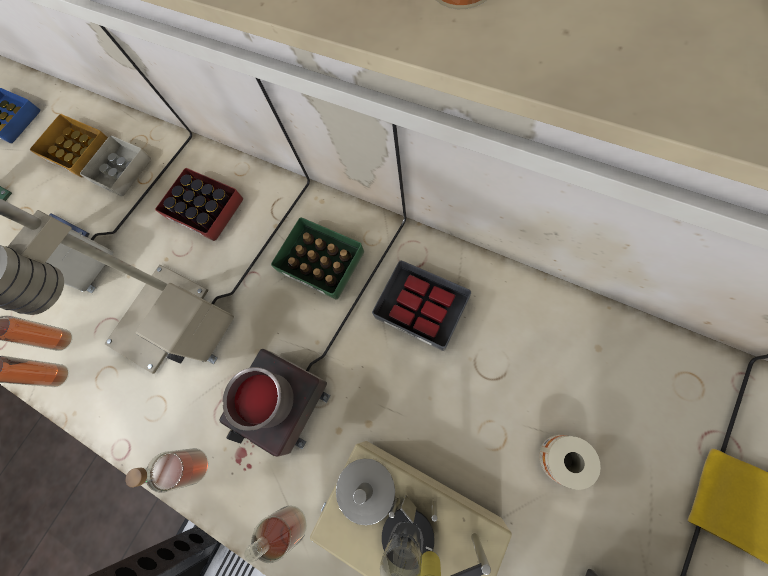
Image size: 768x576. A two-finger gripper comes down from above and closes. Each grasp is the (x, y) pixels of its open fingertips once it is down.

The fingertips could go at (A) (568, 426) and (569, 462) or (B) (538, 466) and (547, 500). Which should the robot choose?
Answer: A

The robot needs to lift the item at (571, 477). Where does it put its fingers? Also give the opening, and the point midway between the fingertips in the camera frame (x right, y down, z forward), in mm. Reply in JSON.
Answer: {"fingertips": [[564, 490], [568, 463]], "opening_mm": 54, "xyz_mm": [379, 393, 815]}

